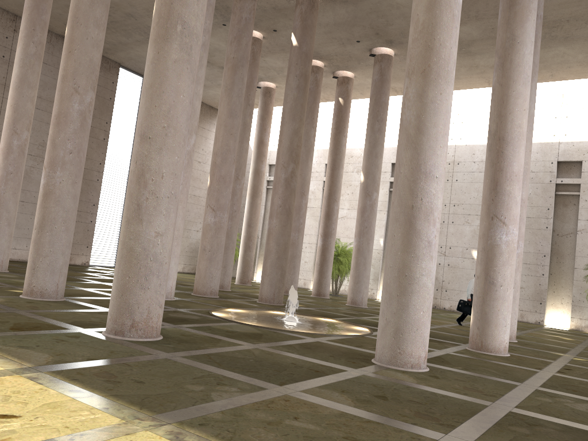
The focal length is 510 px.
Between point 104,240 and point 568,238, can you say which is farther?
point 104,240

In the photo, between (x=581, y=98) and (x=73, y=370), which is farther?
(x=581, y=98)

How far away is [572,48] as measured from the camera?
61.9 feet

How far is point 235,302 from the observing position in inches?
599

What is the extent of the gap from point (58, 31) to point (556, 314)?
2555 centimetres

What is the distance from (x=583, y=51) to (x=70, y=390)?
20.8 meters

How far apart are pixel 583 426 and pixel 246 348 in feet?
14.7

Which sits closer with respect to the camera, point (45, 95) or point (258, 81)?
point (45, 95)

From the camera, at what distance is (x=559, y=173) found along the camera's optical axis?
23.0 m

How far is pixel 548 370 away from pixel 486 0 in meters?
12.2

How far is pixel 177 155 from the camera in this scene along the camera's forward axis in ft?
25.5

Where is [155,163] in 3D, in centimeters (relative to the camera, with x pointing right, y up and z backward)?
(-206, 85, -757)

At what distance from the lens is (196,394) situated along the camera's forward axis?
4.95 meters

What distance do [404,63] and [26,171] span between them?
17.3 metres

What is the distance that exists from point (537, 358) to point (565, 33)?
12.5m

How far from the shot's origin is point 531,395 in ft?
22.6

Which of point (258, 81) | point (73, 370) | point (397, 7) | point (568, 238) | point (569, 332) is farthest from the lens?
point (258, 81)

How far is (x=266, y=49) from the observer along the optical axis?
73.2ft

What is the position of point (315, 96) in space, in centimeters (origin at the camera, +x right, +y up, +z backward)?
(96, 557, -2281)

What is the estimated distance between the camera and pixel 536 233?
75.4 ft

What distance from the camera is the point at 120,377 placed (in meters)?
5.24

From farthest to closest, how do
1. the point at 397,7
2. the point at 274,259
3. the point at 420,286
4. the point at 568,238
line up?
the point at 568,238 → the point at 397,7 → the point at 274,259 → the point at 420,286

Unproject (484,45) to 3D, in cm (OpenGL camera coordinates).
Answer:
(726, 669, -1943)
